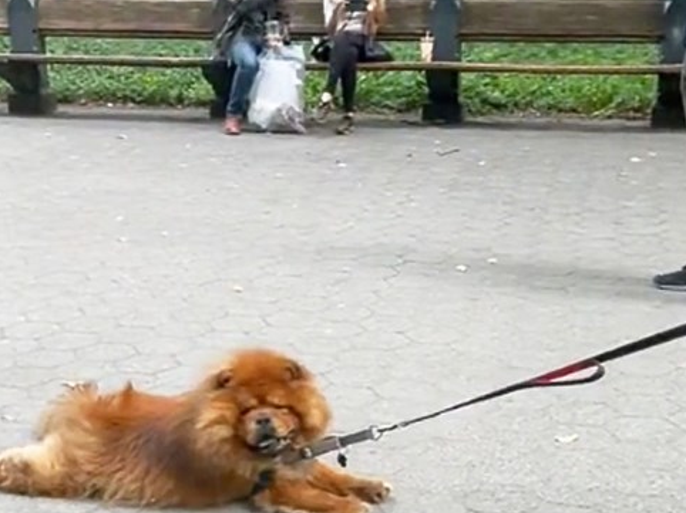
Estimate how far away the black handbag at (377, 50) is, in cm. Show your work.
Opposite edges: (362, 56), (393, 56)
Physical span ≈ 22.4 cm
Span in the image = 393 − 362 = 31 px
Focal length ≈ 1460 px
Depth = focal length × physical span ÷ span in the image = 1460 × 22.4 ÷ 31 = 1055.0 cm
